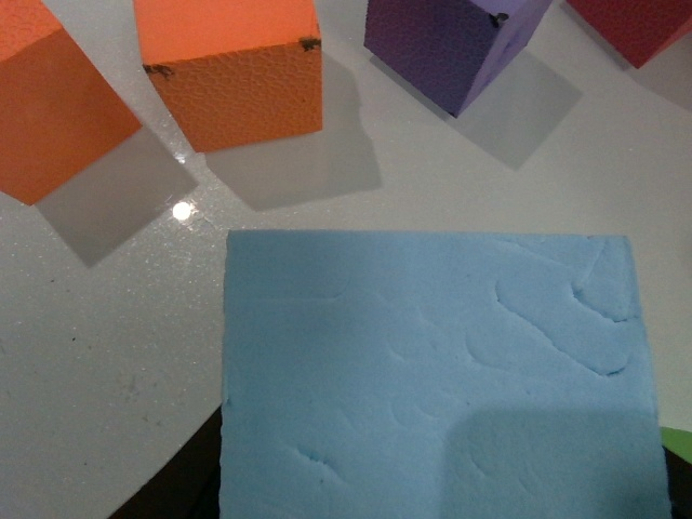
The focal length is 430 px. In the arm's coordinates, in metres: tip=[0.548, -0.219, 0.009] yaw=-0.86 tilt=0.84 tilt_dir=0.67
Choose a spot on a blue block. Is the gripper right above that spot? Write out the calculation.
Blue block: pixel (422, 375)
Where the gripper would land: (383, 356)
Offset right in the picture ≈ -0.001 m
Offset up in the picture ≈ -0.007 m
Picture right, in the arm's axes = (cos(yaw), sin(yaw)) = (cos(-0.86), sin(-0.86)) = (0.652, -0.758)
Picture up, in the arm's axes = (-sin(yaw), cos(yaw)) = (0.758, 0.652)
Move = offset right * picture right + offset up * picture up = -0.001 * (0.652, -0.758) + (-0.007) * (0.758, 0.652) = (-0.006, -0.004) m
New position = tip + move = (0.548, -0.219) + (-0.006, -0.004) = (0.542, -0.223) m
Distance to move = sqrt((-0.006)^2 + (-0.004)^2) = 0.007 m
Lined up (within 0.02 m)? 0.007 < 0.02, so yes
